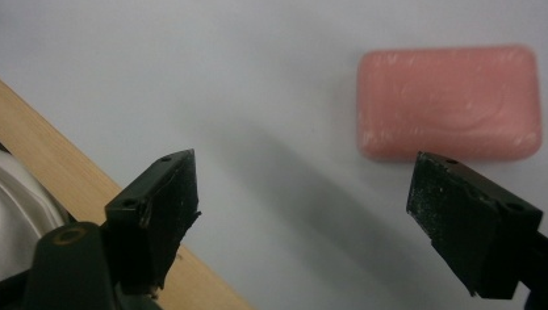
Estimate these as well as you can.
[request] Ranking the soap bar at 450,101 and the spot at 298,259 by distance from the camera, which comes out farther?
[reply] the spot at 298,259
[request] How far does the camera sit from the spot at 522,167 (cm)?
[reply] 14.8 centimeters
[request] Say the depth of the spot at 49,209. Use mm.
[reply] 192 millimeters
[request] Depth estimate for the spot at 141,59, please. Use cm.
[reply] 19.5 centimeters
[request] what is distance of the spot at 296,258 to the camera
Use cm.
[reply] 15.9 centimeters
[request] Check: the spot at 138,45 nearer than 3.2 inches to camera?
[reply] no
